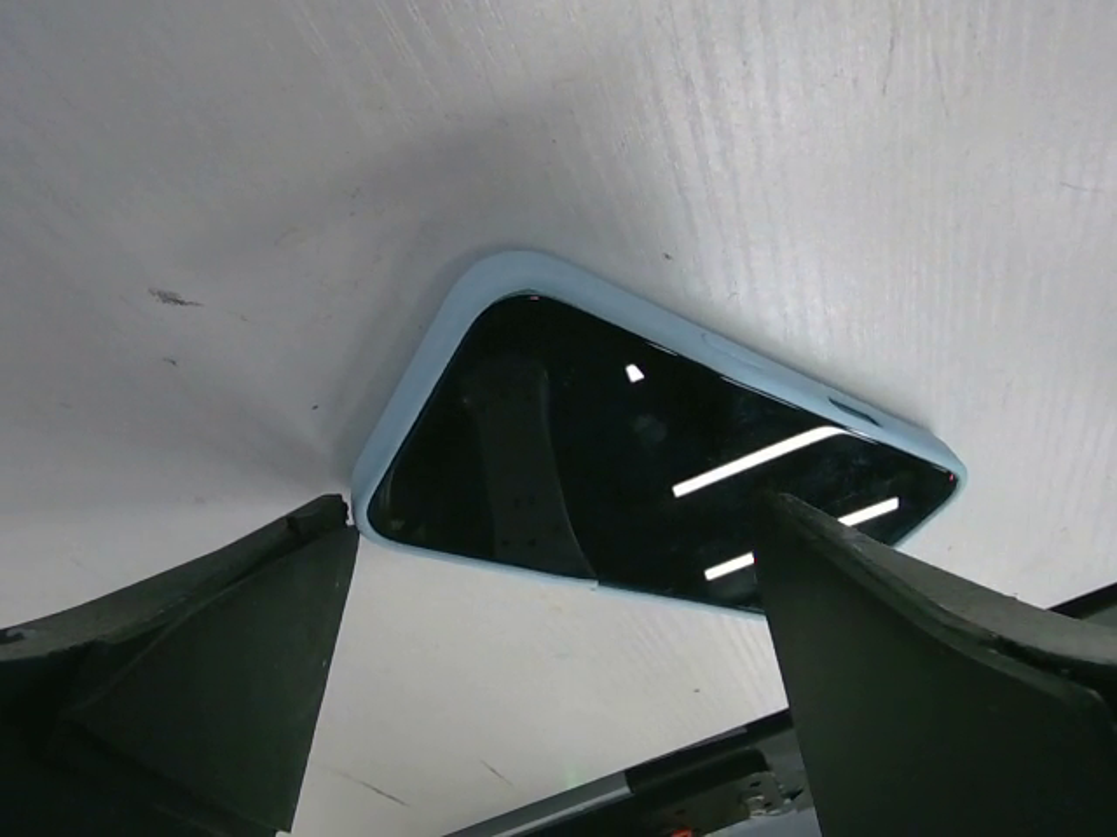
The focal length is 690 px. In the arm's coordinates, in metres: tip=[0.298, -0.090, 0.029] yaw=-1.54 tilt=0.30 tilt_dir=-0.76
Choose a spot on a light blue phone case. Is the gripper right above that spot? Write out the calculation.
Light blue phone case: at (517, 271)
Spot straight below the gripper: (554, 487)
Gap right in the image ≈ -0.006 m
Gap up in the image ≈ 0.052 m
Image right, in the arm's axes = (cos(yaw), sin(yaw)) = (cos(-1.54), sin(-1.54)) = (0.031, -1.000)
Image up, in the arm's axes = (-sin(yaw), cos(yaw)) = (1.000, 0.031)
Move = gap right × image right + gap up × image up = -0.006 × (0.031, -1.000) + 0.052 × (1.000, 0.031) = (0.052, 0.008) m
Goal = tip + move = (0.298, -0.090) + (0.052, 0.008) = (0.350, -0.082) m
Distance to move = √(0.052² + 0.008²) = 0.053 m
Lined up (within 0.02 m)? 0.053 ≥ 0.02, so no
